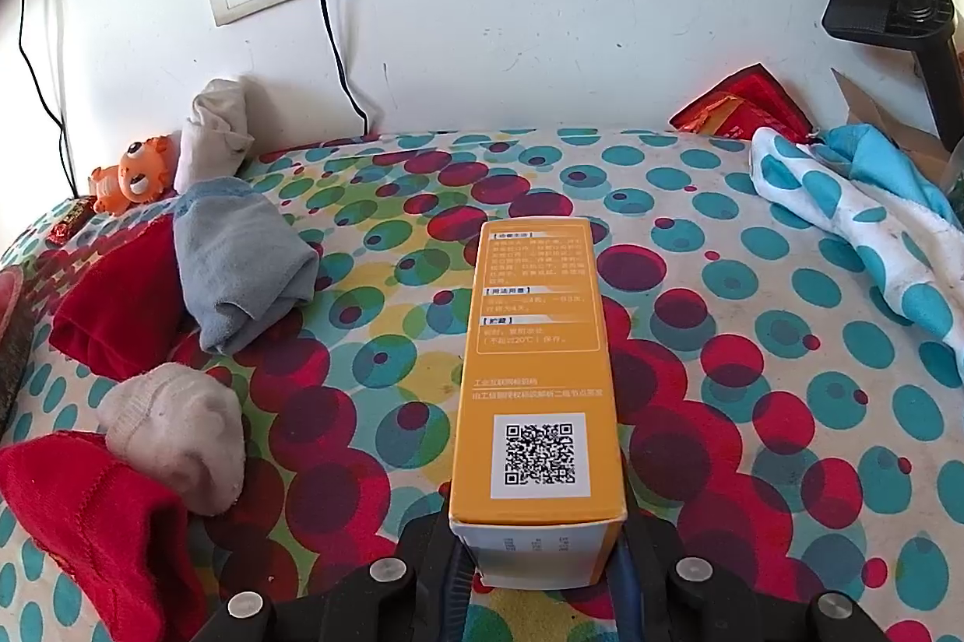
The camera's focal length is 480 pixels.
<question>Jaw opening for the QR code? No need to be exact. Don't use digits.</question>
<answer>eighteen millimetres</answer>
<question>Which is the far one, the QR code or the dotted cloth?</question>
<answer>the dotted cloth</answer>
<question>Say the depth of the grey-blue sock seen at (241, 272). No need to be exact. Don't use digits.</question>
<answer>one hundred fifty-seven millimetres</answer>
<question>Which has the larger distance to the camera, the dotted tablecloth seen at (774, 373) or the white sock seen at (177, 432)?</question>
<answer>the dotted tablecloth</answer>
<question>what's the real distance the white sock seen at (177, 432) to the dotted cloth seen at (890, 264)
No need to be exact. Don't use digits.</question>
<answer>two hundred fifty-eight millimetres</answer>
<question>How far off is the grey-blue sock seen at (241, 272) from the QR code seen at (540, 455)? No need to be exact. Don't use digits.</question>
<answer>one hundred forty-three millimetres</answer>
